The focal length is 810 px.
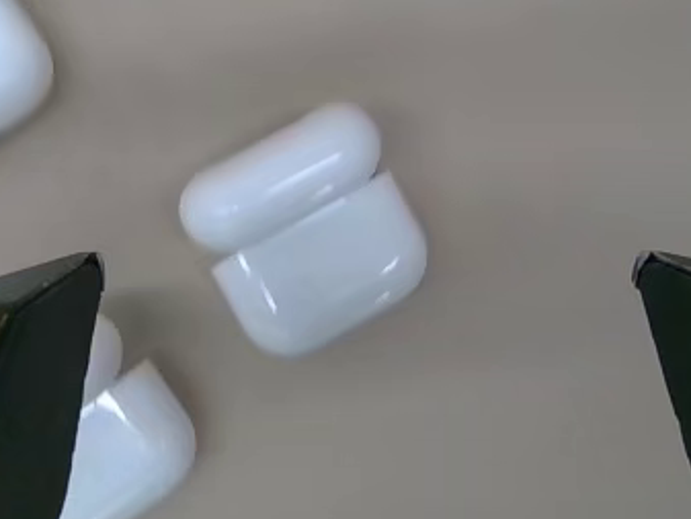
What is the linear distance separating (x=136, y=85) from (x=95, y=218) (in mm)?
31

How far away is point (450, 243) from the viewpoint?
18.7 cm

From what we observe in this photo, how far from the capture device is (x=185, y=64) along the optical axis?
0.586ft

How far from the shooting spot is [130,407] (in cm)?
16.2

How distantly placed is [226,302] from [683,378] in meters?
0.11

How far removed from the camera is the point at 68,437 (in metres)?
0.09

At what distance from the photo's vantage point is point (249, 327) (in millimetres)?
175

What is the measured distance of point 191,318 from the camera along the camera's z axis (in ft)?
0.59

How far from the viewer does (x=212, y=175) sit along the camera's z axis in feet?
0.55

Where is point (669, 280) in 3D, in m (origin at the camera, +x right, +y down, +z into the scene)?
(0.039, 0.002, 0.101)

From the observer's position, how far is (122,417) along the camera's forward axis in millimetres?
162

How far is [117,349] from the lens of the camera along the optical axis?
172 millimetres

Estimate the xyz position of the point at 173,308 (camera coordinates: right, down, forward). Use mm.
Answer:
(-39, 11, 180)

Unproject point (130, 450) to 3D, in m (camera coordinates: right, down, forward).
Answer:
(-0.044, 0.039, 0.162)
